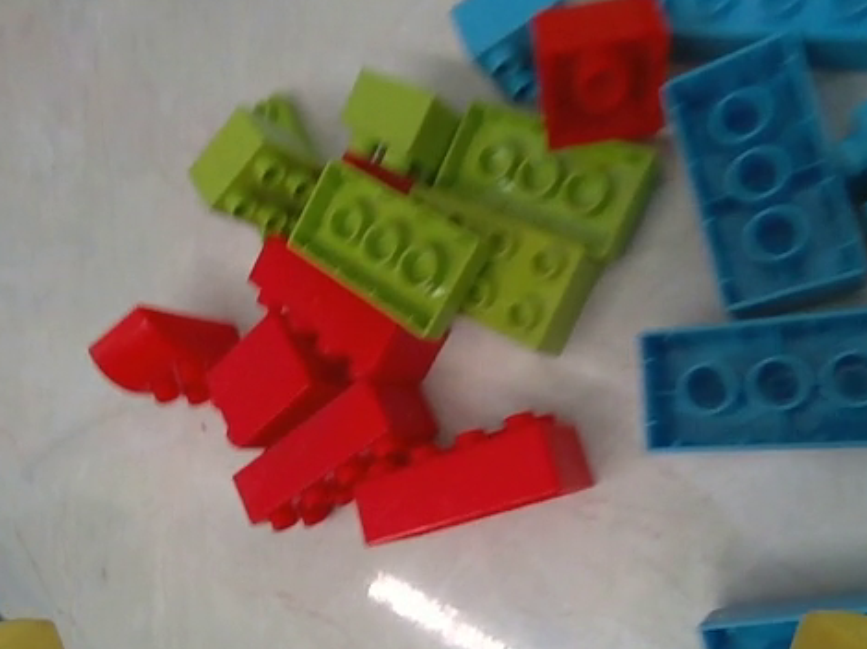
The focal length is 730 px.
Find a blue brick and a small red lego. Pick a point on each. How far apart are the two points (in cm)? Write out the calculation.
Blue brick: at (773, 198), depth ≈ 17.5 cm
Small red lego: at (600, 50), depth ≈ 18.3 cm
Difference across the image ≈ 5.6 cm
Depth difference = 18.3 - 17.5 = 0.8 cm
Total distance = √(difference across the image² + depth difference²) = √(5.6² + 0.8²) = 5.7 cm
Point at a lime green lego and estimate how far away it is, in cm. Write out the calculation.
Position in the image: (412, 262)
Edge pixels: (361, 294), (414, 199)
Span in pixels = √((414 - 361)² + (294 - 199)²) = 109 px
Real span ≈ 3.3 cm
Depth = focal length · real span / span in pixels = 730 · 3.3 / 109 = 22.1 cm
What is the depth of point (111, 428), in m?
0.329
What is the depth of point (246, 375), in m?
0.247
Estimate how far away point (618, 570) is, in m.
0.208
